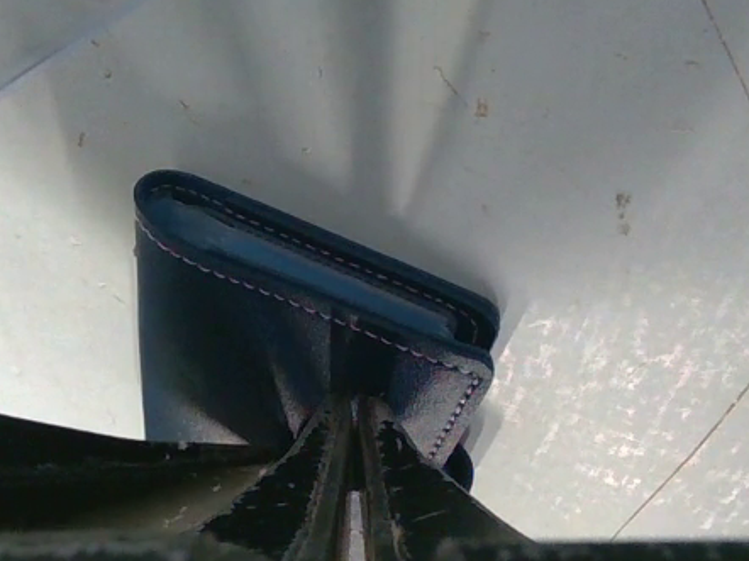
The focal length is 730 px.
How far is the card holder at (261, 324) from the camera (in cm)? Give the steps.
Actual size ≈ 7.5 cm
Edge pixels: (138, 303), (498, 333)
Size in pixels = √((498 − 138)² + (333 − 303)²) = 361 px
Depth = focal length × actual size / size in pixels = 730 × 7.5 / 361 = 15.2 cm
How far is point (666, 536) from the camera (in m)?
0.16
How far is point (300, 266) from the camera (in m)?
0.14
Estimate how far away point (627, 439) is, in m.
0.14
